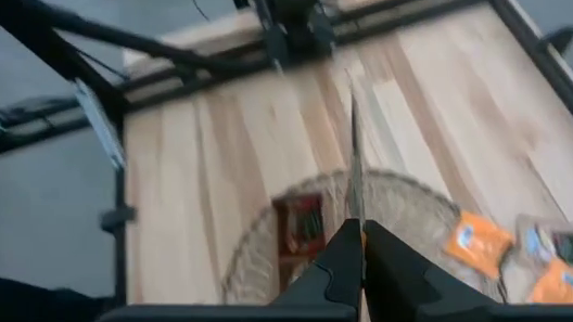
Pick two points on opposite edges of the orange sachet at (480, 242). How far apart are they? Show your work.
Real size ≈ 6.8 cm
Edges: (469, 265), (491, 222)
Size in pixels = √((491 - 469)² + (265 - 222)²) = 48 px
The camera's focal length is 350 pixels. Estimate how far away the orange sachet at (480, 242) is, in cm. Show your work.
Depth = focal length × real size / size in pixels = 350 × 6.8 / 48 = 49.6 cm
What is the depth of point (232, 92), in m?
0.651
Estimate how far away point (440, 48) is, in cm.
63.1
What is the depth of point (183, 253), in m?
0.527
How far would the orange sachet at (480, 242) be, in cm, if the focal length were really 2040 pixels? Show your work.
Depth = focal length × real size / size in pixels = 2040 × 6.8 / 48 = 289.0 cm
